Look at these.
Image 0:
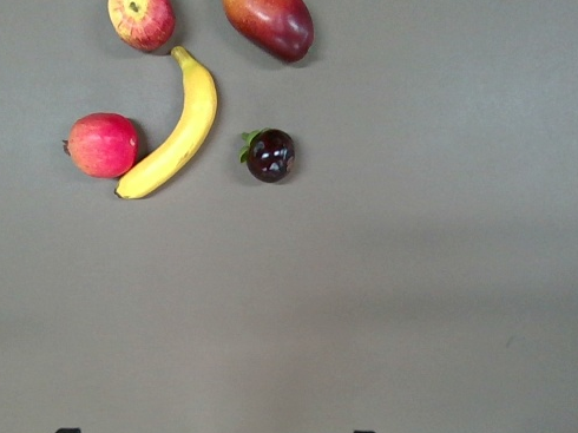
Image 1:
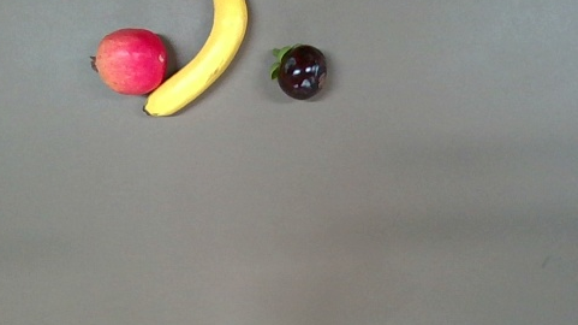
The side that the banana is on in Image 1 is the left.
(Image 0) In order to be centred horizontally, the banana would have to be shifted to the right.
